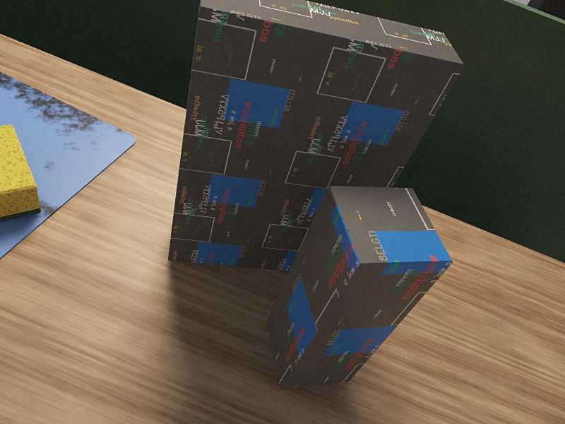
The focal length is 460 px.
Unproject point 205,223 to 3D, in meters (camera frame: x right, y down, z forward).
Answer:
(-0.074, 0.011, 0.440)

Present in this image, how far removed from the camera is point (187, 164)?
383 millimetres

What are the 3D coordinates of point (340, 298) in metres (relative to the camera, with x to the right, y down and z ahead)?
(0.039, 0.058, 0.306)

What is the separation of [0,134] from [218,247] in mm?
259

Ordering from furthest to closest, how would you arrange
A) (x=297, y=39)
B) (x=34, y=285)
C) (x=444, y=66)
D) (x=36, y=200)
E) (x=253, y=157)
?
(x=36, y=200) → (x=34, y=285) → (x=253, y=157) → (x=444, y=66) → (x=297, y=39)

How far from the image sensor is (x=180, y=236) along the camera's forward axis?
451mm

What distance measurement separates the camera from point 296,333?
1.237ft

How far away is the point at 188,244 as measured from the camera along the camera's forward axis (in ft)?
1.515

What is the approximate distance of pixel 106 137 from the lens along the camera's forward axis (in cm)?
57.6

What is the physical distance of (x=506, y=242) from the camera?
2.103ft

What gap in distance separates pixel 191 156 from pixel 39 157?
0.253 m

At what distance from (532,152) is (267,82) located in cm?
68.4

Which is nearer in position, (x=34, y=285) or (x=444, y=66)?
(x=444, y=66)

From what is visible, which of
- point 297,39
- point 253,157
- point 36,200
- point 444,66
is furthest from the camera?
point 36,200

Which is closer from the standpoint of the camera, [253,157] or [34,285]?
[253,157]

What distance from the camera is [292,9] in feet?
1.054

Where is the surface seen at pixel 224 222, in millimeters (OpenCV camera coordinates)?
(-55, 10, 441)

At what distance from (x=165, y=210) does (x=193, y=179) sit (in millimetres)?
142

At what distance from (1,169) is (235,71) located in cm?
28.0

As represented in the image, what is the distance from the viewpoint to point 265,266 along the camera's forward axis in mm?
499

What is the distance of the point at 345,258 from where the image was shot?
0.297 meters

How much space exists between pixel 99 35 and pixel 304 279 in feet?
2.656

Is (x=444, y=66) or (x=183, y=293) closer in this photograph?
(x=444, y=66)
